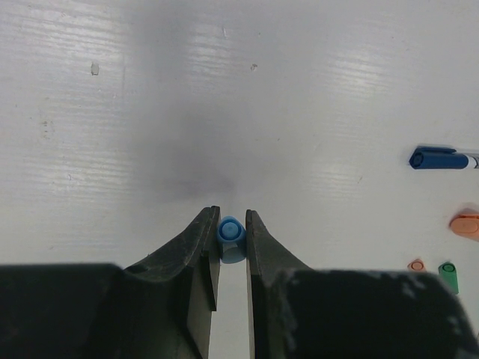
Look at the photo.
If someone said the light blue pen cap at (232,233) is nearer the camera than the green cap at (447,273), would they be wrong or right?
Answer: right
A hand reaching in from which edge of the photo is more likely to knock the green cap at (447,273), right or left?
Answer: right
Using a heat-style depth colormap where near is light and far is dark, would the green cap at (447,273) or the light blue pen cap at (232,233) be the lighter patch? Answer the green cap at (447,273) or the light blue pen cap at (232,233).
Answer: the light blue pen cap
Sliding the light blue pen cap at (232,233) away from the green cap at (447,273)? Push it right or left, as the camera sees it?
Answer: left
